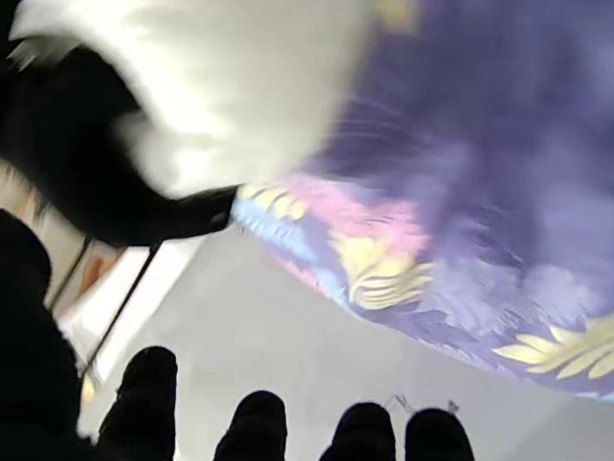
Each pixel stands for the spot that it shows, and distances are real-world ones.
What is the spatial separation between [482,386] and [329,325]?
200mm

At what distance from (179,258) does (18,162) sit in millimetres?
844

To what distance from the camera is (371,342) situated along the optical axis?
0.615m

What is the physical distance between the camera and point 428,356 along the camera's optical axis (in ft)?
1.882

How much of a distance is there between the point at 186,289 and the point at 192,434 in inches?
12.03

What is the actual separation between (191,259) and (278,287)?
0.285 metres

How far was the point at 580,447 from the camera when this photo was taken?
0.474 metres

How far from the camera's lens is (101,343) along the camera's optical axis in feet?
3.276

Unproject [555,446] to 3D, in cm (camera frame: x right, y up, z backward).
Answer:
(22.4, -19.8, -48.2)

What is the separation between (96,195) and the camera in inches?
7.64

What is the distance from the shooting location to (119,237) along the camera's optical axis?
0.204m

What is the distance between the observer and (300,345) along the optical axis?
0.664m

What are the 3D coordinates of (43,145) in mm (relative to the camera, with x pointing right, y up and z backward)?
(-108, 35, -182)

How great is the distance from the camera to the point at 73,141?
18.3cm

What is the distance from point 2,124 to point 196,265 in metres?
0.771

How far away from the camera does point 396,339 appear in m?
0.602

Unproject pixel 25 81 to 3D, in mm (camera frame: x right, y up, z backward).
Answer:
(-118, 63, -184)
